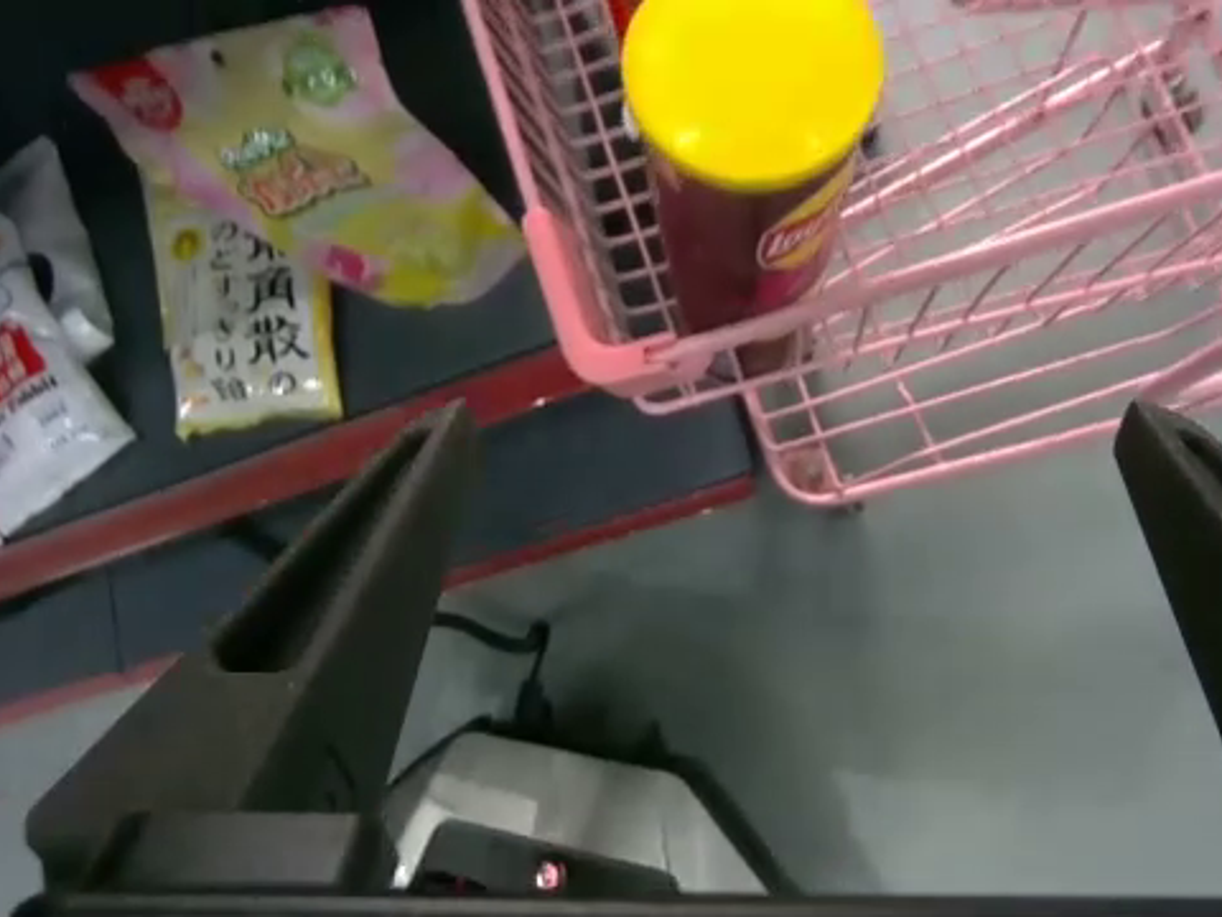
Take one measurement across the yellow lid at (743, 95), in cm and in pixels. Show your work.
True span ≈ 6.6 cm
Edge pixels: (627, 95), (877, 95)
Span in pixels = 877 - 627 = 250 px
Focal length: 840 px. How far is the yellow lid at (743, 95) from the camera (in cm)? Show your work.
Depth = focal length × true span / span in pixels = 840 × 6.6 / 250 = 22.2 cm
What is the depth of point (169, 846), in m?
0.062
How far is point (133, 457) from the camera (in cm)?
63.1
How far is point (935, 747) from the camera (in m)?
0.984
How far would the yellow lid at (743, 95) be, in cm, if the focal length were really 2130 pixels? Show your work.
Depth = focal length × true span / span in pixels = 2130 × 6.6 / 250 = 56.2 cm
